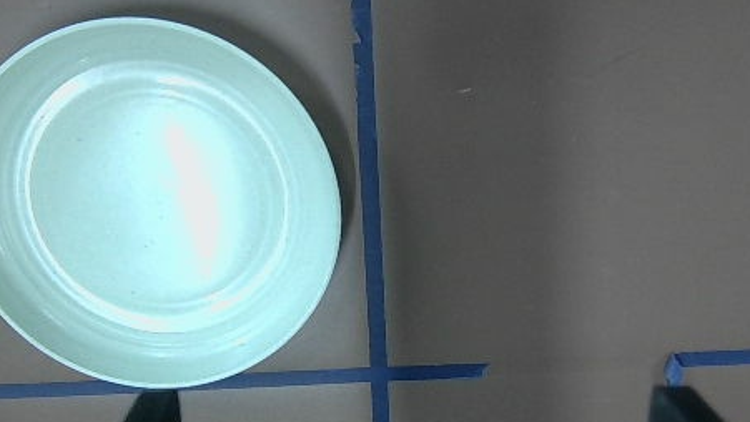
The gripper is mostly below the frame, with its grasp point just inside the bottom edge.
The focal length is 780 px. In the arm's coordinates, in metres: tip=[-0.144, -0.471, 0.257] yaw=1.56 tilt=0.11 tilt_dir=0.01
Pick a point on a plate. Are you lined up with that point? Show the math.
Plate: pixel (147, 196)
Spot straight below the gripper: (388, 136)
Error right in the picture ≈ -0.127 m
Error up in the picture ≈ -0.029 m
Picture right, in the arm's axes = (cos(yaw), sin(yaw)) = (cos(1.56), sin(1.56)) = (0.011, 1.000)
Picture up, in the arm's axes = (-sin(yaw), cos(yaw)) = (-1.000, 0.011)
Move = error right * picture right + error up * picture up = -0.127 * (0.011, 1.000) + (-0.029) * (-1.000, 0.011) = (0.028, -0.127) m
New position = tip + move = (-0.144, -0.471) + (0.028, -0.127) = (-0.116, -0.598) m
Length of the move = sqrt(0.028^2 + (-0.127)^2) = 0.130 m
Lined up (within 0.02 m)? 0.130 >= 0.02, so no
